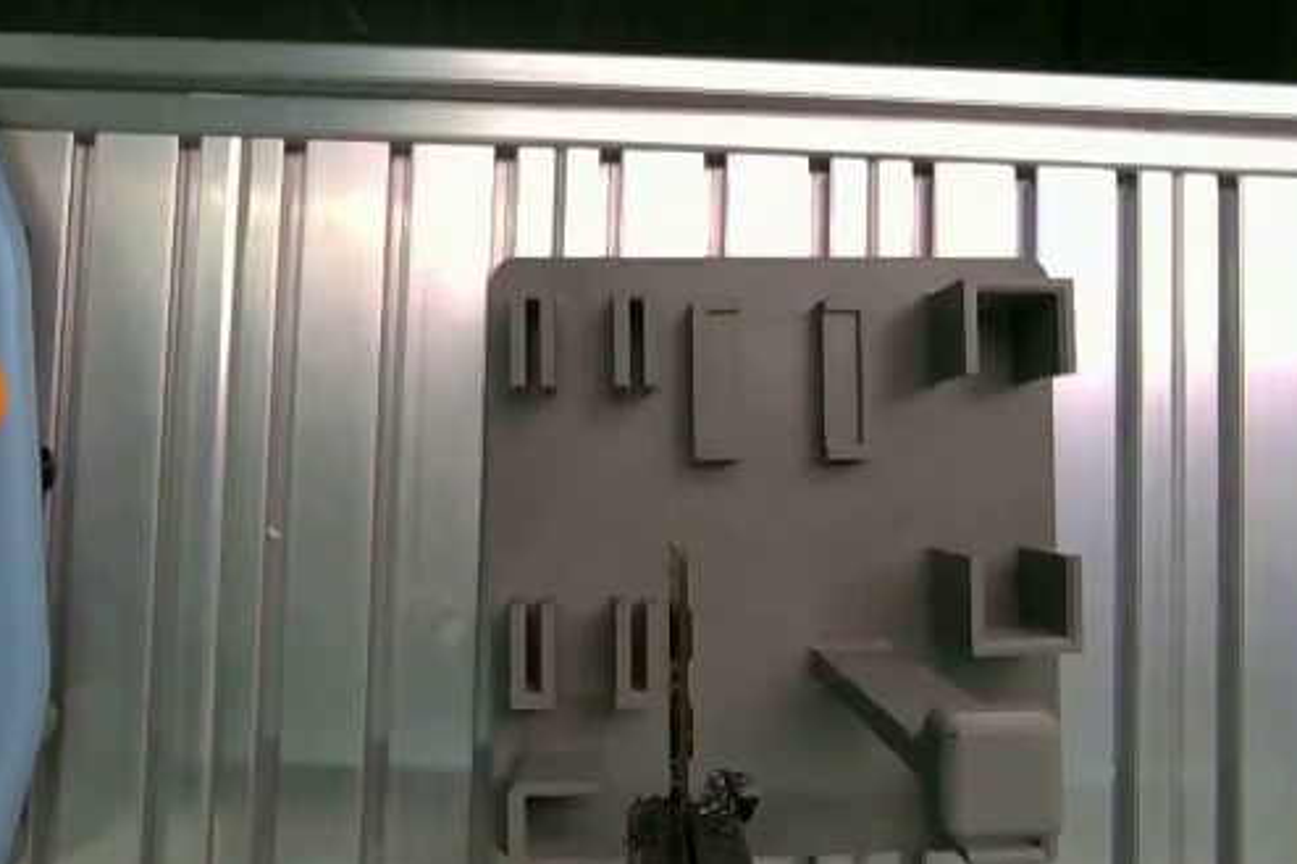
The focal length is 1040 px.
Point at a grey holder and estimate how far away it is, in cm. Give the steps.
Location: (833, 426)
Endpoints: (484, 563), (1077, 563)
Span in the image = 1077 − 484 = 593 px
Real span ≈ 20.4 cm
Depth = focal length × real span ÷ span in the image = 1040 × 20.4 ÷ 593 = 35.8 cm
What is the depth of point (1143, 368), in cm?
39.2
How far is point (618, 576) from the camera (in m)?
0.38
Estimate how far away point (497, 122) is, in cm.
38.9
